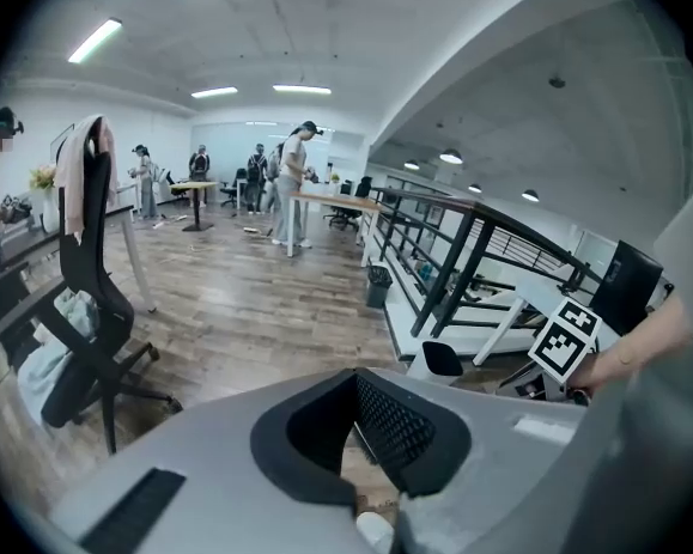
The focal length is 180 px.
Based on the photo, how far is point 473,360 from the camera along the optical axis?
3.794 ft

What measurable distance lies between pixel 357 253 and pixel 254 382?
2.213 metres

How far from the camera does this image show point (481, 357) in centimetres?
109.7

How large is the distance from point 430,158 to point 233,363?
7.356m

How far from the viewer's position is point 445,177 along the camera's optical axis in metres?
5.616

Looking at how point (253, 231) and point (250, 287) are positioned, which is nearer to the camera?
point (250, 287)

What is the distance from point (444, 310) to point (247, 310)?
1397 millimetres

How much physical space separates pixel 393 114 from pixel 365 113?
194.5 centimetres

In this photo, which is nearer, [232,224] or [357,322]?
[357,322]

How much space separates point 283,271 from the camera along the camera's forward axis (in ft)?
6.014

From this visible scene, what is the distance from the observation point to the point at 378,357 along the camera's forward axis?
3.594ft

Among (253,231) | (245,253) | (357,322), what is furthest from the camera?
(253,231)

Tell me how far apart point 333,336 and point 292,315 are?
0.347 m

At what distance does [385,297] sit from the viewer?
1.598 meters

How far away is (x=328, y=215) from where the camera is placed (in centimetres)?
457.6

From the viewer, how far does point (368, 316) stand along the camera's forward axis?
144.4 cm

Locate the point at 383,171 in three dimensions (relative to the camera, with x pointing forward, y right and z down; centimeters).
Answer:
(614.5, 135.5, -395.2)

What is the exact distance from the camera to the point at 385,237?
216.1 centimetres

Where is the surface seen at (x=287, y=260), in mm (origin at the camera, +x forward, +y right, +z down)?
(2078, -688, -197)

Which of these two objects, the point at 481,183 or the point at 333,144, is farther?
the point at 481,183

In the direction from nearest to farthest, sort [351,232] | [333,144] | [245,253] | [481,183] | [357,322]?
[357,322]
[245,253]
[351,232]
[333,144]
[481,183]

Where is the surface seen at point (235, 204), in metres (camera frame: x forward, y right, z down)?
(4.323, -3.015, -1.972)

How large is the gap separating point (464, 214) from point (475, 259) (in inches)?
10.72
